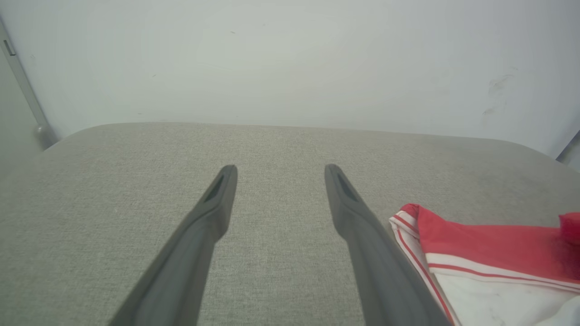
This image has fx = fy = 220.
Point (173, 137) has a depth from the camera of 15 inches.
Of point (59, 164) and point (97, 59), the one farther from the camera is point (97, 59).
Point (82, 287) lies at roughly 7 inches from the camera.
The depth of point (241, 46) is 22 inches.
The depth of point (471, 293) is 8 inches.
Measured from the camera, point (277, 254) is 8 inches away.
